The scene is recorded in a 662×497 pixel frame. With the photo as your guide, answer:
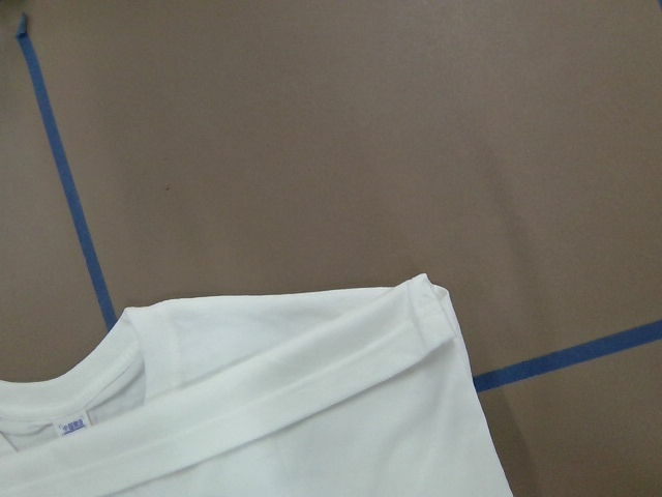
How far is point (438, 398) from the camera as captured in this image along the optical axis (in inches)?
11.02

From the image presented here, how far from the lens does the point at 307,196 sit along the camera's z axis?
1.008ft

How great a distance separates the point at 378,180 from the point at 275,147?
0.07 meters

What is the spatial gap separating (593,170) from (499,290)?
85 mm

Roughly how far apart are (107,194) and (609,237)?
1.069ft

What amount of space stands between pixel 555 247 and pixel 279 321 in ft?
0.56

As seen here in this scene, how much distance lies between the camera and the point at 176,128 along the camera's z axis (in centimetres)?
33.0

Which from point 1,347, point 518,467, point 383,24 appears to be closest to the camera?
point 518,467

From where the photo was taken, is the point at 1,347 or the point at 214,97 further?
the point at 1,347

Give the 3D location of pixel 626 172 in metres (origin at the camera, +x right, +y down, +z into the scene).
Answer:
(0.164, -0.042, 0.266)

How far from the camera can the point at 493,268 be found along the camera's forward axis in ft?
0.92

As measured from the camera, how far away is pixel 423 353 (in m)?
0.28

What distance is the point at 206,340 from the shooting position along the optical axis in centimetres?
31.7

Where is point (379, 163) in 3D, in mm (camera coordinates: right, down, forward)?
(29, -52, 297)

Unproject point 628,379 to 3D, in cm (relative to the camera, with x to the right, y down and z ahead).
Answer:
(16.3, 7.3, 26.3)

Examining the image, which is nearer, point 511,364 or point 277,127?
point 511,364

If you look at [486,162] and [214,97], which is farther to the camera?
[214,97]

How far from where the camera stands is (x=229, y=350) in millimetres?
314

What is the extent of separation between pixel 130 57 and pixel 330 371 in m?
0.26

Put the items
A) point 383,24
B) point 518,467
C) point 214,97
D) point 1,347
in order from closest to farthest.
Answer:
point 518,467, point 383,24, point 214,97, point 1,347

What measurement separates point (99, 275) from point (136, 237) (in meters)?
0.04

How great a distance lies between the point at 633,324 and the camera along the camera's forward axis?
26.3cm

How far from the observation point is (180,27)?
33.1 centimetres
